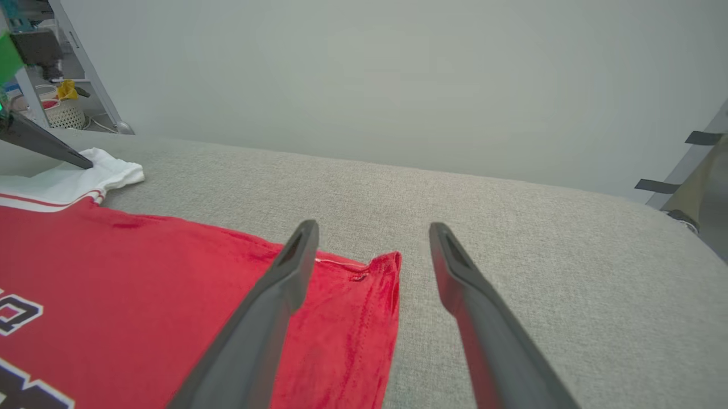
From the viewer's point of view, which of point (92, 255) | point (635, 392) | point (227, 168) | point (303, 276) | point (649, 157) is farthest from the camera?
point (649, 157)

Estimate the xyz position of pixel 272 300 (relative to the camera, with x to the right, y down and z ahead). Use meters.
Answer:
(-0.024, 0.026, 0.073)

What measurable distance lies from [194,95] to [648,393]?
0.76 meters

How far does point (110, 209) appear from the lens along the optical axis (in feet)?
0.84

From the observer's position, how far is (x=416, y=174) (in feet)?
1.13

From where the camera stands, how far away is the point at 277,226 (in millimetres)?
244

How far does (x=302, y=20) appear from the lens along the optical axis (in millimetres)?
440

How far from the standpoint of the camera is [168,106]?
0.63 m

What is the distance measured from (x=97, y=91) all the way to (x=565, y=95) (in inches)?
39.46

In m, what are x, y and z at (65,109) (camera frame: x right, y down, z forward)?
(-1.289, -0.405, 1.151)

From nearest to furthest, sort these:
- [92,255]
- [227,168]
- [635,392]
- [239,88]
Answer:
[635,392]
[92,255]
[227,168]
[239,88]

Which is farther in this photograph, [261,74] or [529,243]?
[261,74]

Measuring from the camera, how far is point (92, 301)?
18.3 cm

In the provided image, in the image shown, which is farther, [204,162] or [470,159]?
[470,159]

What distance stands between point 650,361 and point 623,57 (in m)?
0.39

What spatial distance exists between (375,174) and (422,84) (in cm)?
21.3

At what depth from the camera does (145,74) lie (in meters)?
0.59

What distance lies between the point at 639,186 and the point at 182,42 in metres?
0.86

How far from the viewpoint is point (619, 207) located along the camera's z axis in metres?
0.30

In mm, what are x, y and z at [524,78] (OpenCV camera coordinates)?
(238, -183, 408)

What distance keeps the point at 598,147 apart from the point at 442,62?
28.8 centimetres

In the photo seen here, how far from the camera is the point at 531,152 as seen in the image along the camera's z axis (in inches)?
18.60

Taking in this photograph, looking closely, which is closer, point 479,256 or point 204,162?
point 479,256
